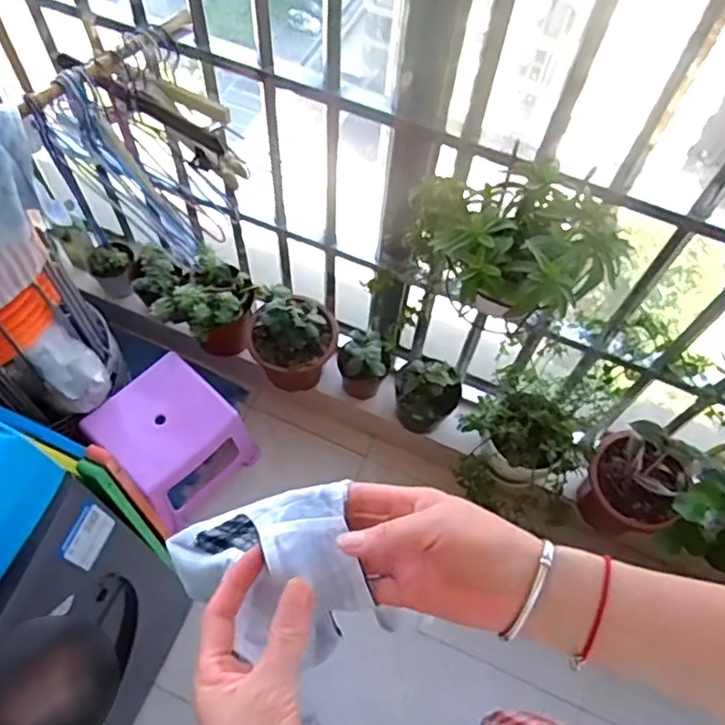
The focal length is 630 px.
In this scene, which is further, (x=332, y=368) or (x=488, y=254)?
(x=332, y=368)

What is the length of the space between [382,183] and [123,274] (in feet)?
2.417

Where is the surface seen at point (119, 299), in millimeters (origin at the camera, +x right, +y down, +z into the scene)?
(-568, -146, 1473)

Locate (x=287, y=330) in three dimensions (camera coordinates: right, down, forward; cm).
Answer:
(-14.7, -6.1, 122.8)

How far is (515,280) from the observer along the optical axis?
31.78 inches

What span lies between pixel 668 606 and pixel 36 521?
550 millimetres

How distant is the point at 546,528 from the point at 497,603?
107.2 centimetres

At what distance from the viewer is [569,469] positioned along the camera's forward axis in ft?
4.153

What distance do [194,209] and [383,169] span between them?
457mm

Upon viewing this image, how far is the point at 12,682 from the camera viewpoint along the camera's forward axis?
2.710 feet

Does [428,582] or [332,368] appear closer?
[428,582]

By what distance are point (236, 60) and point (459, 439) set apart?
2.671 ft

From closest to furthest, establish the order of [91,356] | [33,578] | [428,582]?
[428,582]
[33,578]
[91,356]

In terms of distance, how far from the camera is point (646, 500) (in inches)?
46.24

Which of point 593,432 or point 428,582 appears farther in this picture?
point 593,432

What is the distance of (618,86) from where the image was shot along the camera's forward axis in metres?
0.772

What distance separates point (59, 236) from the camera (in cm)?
145.9

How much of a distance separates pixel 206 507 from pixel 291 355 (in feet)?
1.305

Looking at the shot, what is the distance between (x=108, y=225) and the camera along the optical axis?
1.483 metres

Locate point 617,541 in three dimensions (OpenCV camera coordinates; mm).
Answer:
(538, 376, 1329)

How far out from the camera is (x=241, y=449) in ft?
4.456

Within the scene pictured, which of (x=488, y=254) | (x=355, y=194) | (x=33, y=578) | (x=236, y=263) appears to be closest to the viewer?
(x=33, y=578)

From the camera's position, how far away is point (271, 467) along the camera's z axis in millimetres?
1444
